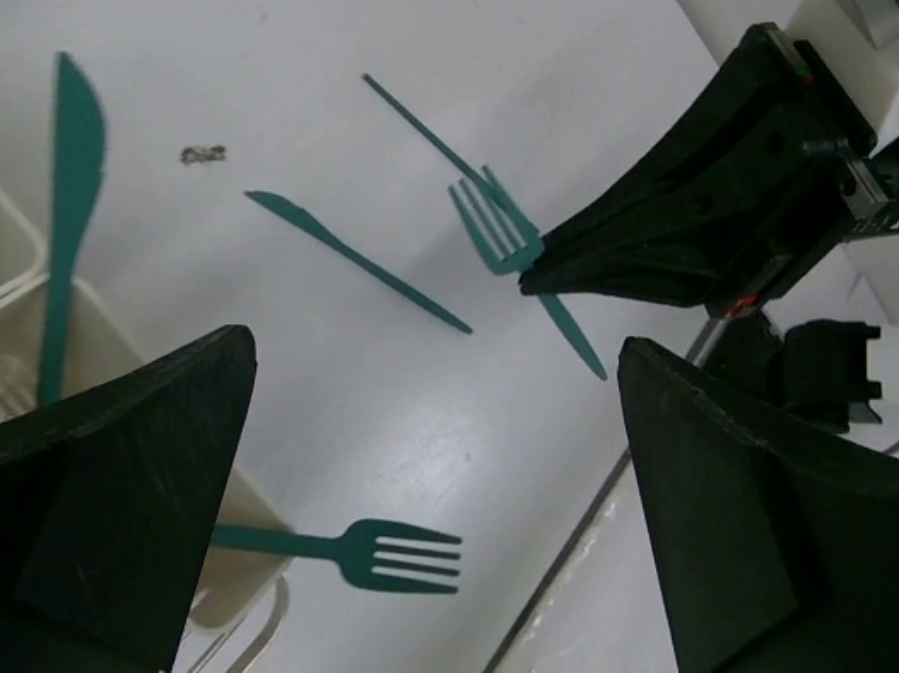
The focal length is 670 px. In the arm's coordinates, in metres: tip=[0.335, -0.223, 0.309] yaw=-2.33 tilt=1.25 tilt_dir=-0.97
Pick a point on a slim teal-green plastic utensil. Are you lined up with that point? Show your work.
Slim teal-green plastic utensil: pixel (77, 113)
Where the gripper would land, going straight down: (185, 427)
Offset right in the image: about -0.078 m
Offset up in the image: about 0.066 m
Image right, in the arm's axes = (cos(yaw), sin(yaw)) = (cos(-2.33), sin(-2.33)) = (-0.688, -0.725)
Image up, in the arm's axes = (-sin(yaw), cos(yaw)) = (0.725, -0.688)
Move = offset right * image right + offset up * image up = -0.078 * (-0.688, -0.725) + 0.066 * (0.725, -0.688) = (0.102, 0.011) m
Target = tip + move = (0.335, -0.223) + (0.102, 0.011) = (0.437, -0.212) m
Length of the move = sqrt(0.102^2 + 0.011^2) = 0.103 m
Lined up (within 0.02 m)? 0.103 >= 0.02, so no
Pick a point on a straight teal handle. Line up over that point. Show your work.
Straight teal handle: pixel (593, 361)
Where the gripper would land, going straight down: (185, 427)
Offset right in the image: about 0.311 m
Offset up in the image: about 0.068 m
Image right, in the arm's axes = (cos(yaw), sin(yaw)) = (cos(-2.33), sin(-2.33)) = (-0.688, -0.725)
Image up, in the arm's axes = (-sin(yaw), cos(yaw)) = (0.725, -0.688)
Move = offset right * image right + offset up * image up = 0.311 * (-0.688, -0.725) + 0.068 * (0.725, -0.688) = (-0.165, -0.272) m
Target = tip + move = (0.335, -0.223) + (-0.165, -0.272) = (0.170, -0.495) m
Length of the move = sqrt((-0.165)^2 + (-0.272)^2) = 0.318 m
Lined up to begin with (within 0.02 m)? 0.318 >= 0.02, so no
